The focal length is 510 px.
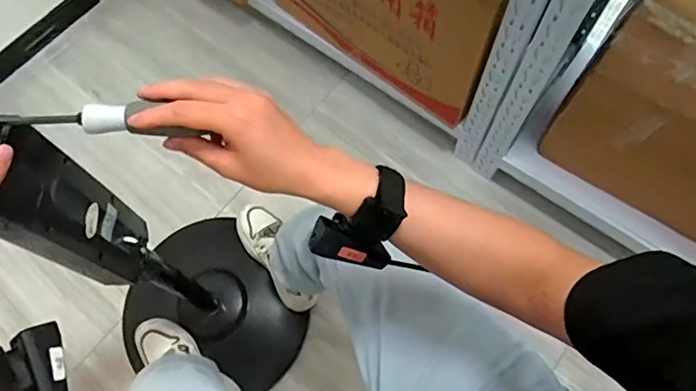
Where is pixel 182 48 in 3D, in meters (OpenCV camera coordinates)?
(-0.526, -0.466, 1.555)

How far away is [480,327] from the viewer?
602 millimetres

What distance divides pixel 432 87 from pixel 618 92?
38.1cm

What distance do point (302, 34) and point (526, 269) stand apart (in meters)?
1.180

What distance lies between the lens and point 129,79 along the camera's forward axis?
1515 millimetres

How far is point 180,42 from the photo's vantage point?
5.101ft

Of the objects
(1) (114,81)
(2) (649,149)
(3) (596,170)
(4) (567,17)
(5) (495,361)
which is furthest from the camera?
(1) (114,81)

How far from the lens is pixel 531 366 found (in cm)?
59.7

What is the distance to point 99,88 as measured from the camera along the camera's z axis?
1.487 meters

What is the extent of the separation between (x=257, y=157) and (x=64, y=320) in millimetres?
1117

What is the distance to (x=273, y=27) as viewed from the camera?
1.521m

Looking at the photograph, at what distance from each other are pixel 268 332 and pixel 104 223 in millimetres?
659

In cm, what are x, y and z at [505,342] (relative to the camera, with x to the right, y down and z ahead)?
(17.8, 16.7, 60.0)

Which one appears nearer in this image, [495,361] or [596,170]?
[495,361]

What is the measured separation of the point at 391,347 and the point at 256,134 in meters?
0.345

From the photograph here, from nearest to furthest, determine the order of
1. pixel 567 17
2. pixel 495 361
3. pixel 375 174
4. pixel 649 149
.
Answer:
pixel 375 174 → pixel 495 361 → pixel 567 17 → pixel 649 149

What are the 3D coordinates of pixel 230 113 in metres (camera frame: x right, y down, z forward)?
(-0.089, -0.063, 0.376)

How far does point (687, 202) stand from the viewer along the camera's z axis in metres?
1.013

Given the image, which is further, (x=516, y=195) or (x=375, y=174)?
(x=516, y=195)

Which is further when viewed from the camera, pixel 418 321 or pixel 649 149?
pixel 649 149

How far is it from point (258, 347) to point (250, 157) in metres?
0.877

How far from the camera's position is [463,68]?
3.388ft

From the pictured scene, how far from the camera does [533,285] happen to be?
419 mm
